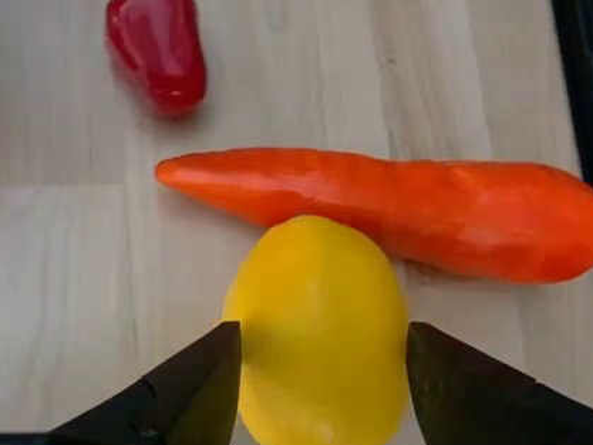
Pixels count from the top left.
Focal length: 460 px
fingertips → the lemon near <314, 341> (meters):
0.004
